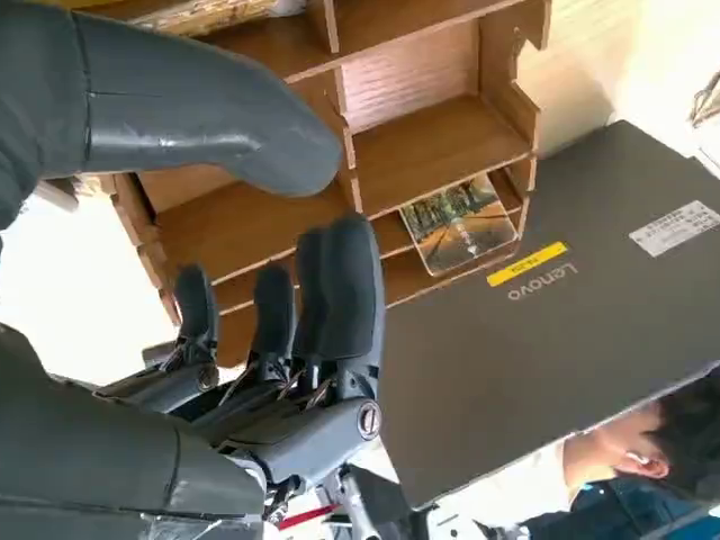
**The spot at column 365, row 30: less than 10 centimetres from camera?**
no

**How far into the scene is the spot at column 276, row 206, counting from the camera? (in cm)**
26 centimetres

**Find the depth of the spot at column 182, row 223. (in cm)**
26 centimetres

